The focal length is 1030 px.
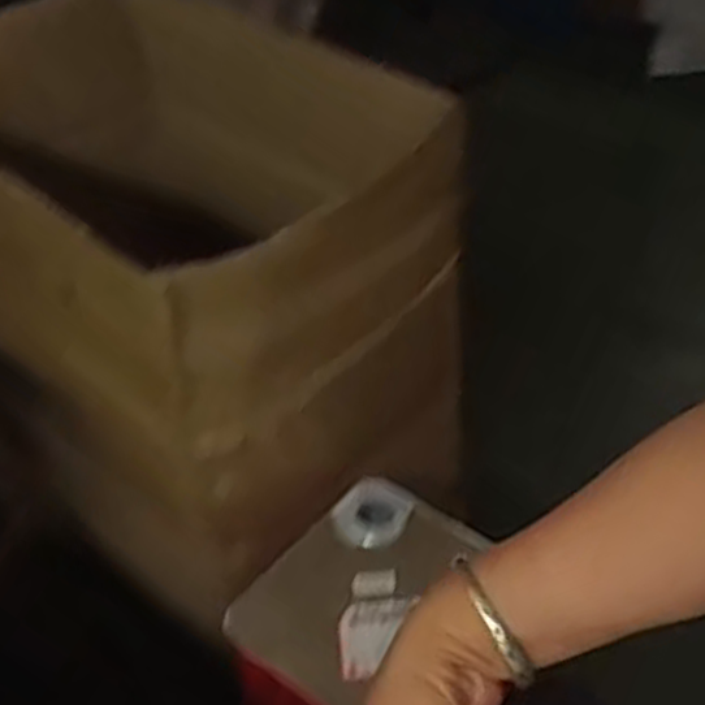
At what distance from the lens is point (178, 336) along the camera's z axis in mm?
896

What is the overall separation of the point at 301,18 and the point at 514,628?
4.171 ft

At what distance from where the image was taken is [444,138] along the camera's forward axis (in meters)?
1.06

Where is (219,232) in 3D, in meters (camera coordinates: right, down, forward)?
(-0.200, -0.180, 1.540)

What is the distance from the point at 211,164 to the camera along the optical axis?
1.43 metres

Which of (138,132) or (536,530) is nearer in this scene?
(536,530)

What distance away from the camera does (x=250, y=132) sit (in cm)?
131.7

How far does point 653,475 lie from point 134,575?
1.02 meters

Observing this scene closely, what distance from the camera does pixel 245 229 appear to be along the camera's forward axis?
1510 millimetres

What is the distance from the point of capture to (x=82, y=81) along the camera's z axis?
4.576ft

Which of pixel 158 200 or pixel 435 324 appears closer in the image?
pixel 435 324

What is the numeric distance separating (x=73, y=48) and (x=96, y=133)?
0.14m

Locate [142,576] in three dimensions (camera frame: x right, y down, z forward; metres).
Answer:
(-0.268, 0.286, 1.315)

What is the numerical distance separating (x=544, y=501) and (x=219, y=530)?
2.448ft

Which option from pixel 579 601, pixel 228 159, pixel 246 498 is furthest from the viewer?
pixel 228 159

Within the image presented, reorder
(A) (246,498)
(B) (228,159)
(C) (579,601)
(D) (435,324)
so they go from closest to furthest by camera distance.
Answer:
(C) (579,601)
(A) (246,498)
(D) (435,324)
(B) (228,159)

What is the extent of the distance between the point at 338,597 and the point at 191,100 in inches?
26.41

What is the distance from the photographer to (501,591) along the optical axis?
18.34 inches

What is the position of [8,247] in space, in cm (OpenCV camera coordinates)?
(-33.6, -10.2, 99.9)

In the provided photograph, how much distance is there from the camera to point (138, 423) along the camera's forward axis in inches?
40.84

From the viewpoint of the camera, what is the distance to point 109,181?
152.2 cm

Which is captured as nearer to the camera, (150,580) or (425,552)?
(425,552)

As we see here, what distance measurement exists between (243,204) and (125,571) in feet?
1.74
